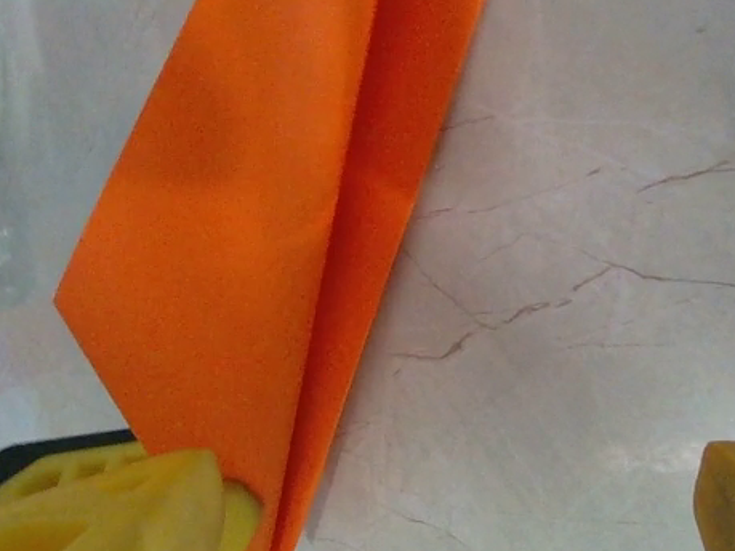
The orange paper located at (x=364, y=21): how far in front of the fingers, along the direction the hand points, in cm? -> 5.5cm.
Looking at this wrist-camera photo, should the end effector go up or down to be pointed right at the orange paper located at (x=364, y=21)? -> Up.
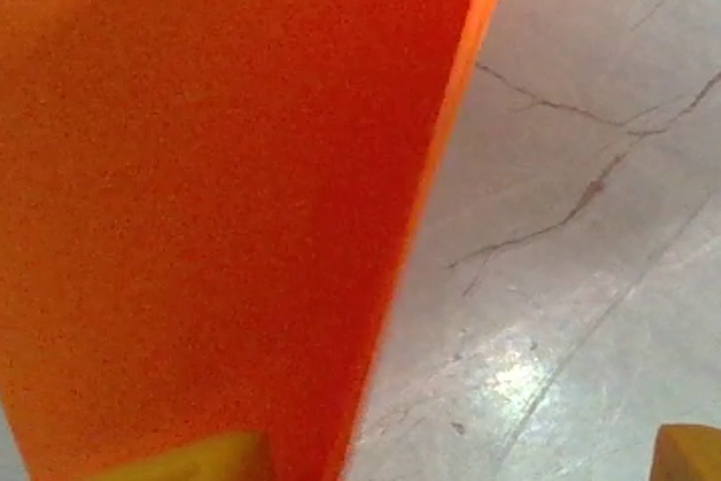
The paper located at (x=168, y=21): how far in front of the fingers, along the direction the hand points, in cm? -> 1.7cm.
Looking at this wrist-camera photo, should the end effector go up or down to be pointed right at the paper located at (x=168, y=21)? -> Up.
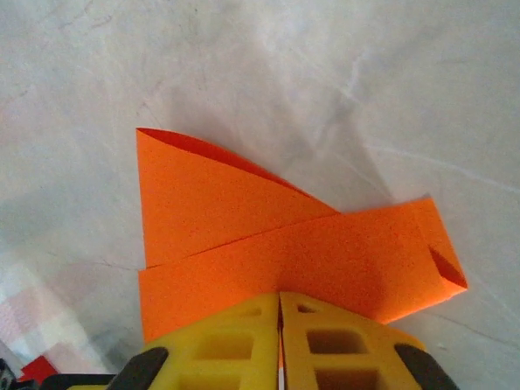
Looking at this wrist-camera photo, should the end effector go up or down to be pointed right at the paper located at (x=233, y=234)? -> Up.
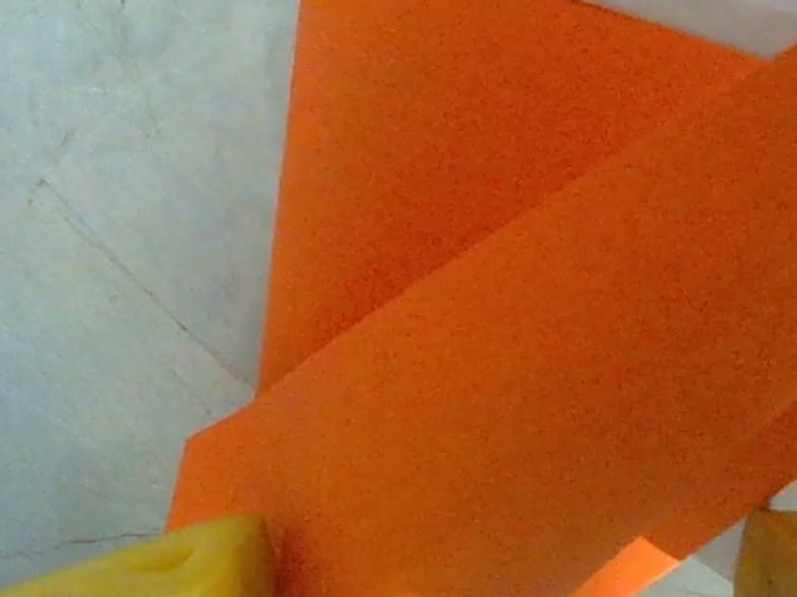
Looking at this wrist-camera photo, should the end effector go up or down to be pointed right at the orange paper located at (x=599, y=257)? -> Up.
